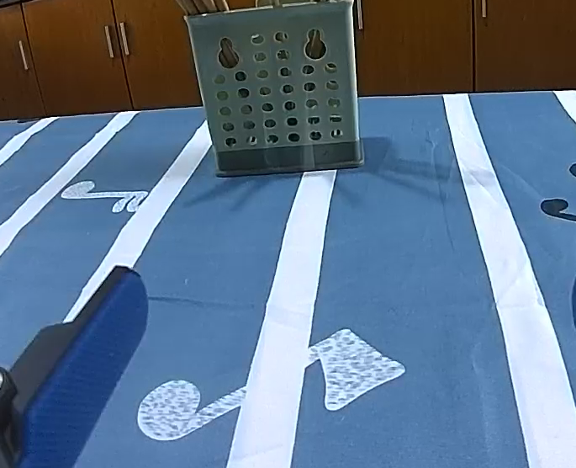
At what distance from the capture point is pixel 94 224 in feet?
1.349

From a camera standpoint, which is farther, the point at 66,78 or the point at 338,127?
the point at 66,78

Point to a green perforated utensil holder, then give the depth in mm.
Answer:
(280,89), 402 mm

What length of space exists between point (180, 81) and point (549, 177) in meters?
1.431

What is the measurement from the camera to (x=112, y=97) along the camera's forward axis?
1.671 m

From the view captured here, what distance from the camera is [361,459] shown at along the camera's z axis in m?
0.215

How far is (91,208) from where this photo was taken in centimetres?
43.4

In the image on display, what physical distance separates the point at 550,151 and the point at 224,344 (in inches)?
12.72

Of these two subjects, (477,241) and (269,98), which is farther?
(269,98)

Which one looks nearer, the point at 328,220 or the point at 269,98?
the point at 328,220

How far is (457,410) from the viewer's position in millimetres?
225

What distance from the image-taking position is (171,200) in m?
0.429

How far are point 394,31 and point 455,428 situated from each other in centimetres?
143.5

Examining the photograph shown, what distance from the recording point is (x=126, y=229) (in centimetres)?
39.8

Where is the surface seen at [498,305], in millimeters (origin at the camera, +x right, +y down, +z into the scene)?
(116, 44, 275)

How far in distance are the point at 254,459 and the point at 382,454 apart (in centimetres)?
5.7

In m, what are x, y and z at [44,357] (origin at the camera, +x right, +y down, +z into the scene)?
(-0.044, 0.024, 0.085)

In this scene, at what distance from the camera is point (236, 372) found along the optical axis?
0.879 feet
